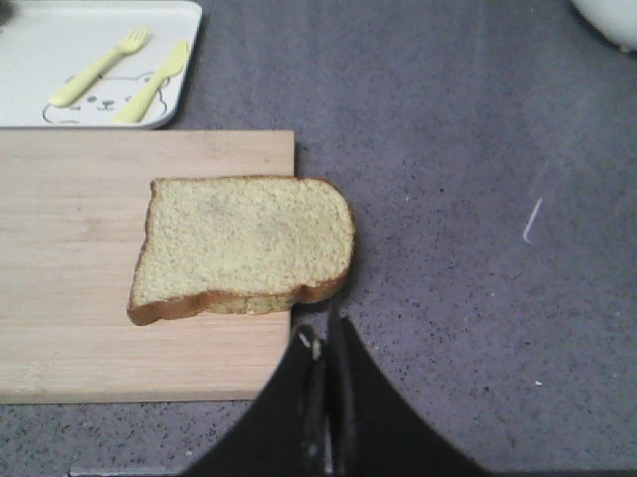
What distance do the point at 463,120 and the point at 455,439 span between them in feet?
1.005

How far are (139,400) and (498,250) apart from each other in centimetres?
26.3

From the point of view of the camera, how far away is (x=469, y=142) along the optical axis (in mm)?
453

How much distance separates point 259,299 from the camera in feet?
0.980

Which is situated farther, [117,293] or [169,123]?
[169,123]

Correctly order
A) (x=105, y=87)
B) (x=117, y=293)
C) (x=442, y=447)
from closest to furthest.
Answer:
(x=442, y=447) → (x=117, y=293) → (x=105, y=87)

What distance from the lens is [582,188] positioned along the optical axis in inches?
16.24

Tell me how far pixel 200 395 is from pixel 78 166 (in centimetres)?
22.3

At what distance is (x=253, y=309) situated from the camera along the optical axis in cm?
30.5

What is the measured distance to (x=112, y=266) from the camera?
1.091 ft

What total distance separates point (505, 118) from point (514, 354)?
0.258 m

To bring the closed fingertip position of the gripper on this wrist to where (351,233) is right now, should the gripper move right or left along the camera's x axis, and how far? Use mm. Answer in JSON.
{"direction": "right", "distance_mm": 22}

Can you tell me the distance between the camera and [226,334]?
300mm

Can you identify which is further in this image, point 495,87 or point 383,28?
point 383,28

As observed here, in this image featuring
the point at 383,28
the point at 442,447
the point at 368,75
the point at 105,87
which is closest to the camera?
the point at 442,447

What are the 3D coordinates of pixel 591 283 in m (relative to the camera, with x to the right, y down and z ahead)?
(0.194, 0.040, 0.347)

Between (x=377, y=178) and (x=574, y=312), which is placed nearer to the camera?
(x=574, y=312)

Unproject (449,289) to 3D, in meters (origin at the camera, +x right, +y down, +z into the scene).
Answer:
(0.093, 0.044, 0.342)

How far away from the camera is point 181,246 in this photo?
322 millimetres

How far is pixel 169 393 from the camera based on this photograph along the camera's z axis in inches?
10.93

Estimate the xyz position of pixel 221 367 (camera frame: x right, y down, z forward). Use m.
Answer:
(-0.054, 0.081, 0.285)

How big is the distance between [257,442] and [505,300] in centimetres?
30.2

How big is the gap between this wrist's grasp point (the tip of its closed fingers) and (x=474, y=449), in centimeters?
19.8

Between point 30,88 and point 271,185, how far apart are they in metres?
0.302

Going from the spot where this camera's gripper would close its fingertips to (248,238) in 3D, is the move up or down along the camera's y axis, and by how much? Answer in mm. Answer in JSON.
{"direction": "up", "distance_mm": 24}

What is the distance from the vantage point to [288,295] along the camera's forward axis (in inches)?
11.76

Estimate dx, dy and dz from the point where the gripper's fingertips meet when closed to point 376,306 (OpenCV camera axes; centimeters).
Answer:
(3.9, 2.2, 21.6)
